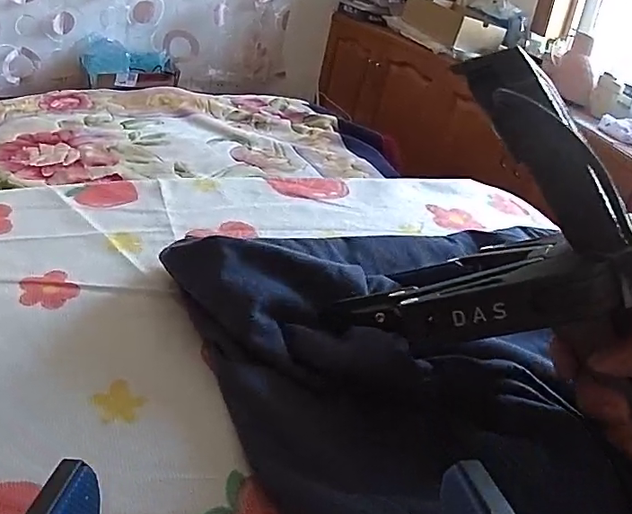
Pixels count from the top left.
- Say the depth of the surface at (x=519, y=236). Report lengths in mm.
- About 415 millimetres from the camera.
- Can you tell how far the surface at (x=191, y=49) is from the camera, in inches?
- 77.8 inches, roughly.
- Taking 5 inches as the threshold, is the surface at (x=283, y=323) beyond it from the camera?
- Yep
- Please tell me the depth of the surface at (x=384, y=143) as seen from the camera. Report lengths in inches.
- I'd estimate 55.9 inches.
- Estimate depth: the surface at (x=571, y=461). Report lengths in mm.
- Depth: 214 millimetres.
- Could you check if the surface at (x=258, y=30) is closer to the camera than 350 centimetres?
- Yep
